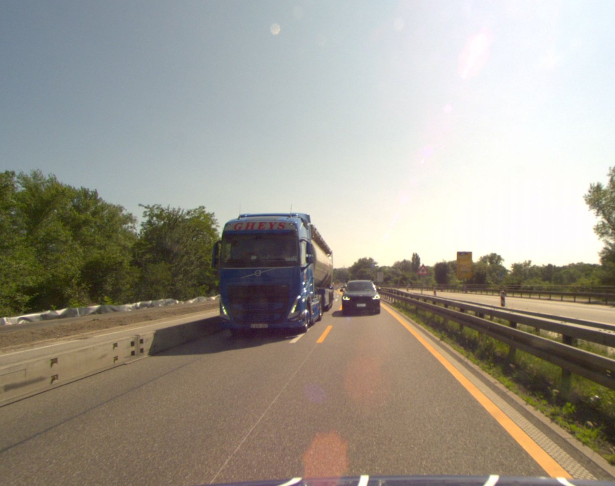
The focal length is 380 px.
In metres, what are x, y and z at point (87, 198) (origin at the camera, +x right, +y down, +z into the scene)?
(-41.37, -7.81, 83.06)

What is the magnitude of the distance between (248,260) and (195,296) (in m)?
32.9

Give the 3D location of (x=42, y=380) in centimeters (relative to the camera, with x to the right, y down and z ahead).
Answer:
(-392, 212, 628)

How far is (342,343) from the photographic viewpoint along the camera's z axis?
10.3m

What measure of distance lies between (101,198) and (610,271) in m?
85.4

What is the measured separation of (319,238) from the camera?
58.2 ft

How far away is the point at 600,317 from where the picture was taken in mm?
18162

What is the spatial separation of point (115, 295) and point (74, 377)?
23364mm

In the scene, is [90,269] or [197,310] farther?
[90,269]

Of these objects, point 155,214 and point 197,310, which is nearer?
point 197,310

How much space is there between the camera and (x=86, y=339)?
1386 cm

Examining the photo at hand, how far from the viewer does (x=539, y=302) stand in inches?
1190

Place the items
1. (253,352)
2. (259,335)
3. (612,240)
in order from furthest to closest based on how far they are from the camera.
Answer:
(612,240) → (259,335) → (253,352)

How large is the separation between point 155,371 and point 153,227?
1357 inches

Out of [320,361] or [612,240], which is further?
[612,240]

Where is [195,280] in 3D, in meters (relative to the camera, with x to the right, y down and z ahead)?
(-10.04, 3.70, 37.55)

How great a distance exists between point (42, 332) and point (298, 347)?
9.65 meters

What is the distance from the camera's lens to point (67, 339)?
44.3 ft

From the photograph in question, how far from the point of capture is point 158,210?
41.4m

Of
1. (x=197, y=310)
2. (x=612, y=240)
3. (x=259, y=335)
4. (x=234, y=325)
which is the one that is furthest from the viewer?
(x=612, y=240)

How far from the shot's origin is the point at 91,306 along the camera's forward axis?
25.2 metres

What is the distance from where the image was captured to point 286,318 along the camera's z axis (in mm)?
10881

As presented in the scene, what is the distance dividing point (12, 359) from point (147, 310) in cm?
1445
